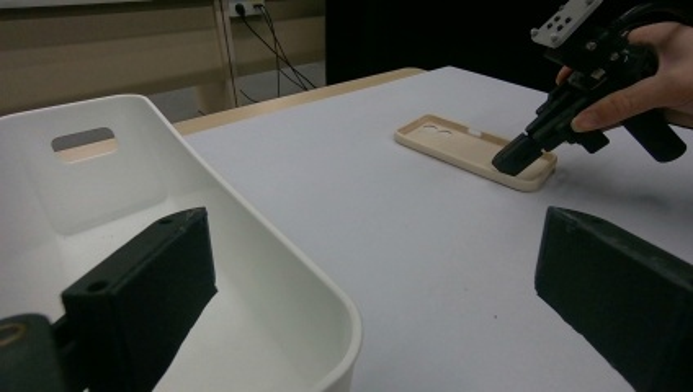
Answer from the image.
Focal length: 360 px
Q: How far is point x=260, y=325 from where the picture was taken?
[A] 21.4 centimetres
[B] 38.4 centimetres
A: [A]
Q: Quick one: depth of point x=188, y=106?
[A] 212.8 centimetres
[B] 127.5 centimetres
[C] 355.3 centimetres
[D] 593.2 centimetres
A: [A]
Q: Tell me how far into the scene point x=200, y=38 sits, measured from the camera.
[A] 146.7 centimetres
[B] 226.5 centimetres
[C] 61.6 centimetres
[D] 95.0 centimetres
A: [A]
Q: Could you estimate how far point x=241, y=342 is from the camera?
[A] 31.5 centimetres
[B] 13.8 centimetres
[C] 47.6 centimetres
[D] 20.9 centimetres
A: [D]
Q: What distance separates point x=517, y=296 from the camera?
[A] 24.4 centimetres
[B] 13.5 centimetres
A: [A]
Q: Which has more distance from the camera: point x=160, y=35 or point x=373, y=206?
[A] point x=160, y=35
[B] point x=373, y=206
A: [A]
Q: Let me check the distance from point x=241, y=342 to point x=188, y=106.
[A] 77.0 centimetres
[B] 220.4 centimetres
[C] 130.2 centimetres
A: [B]
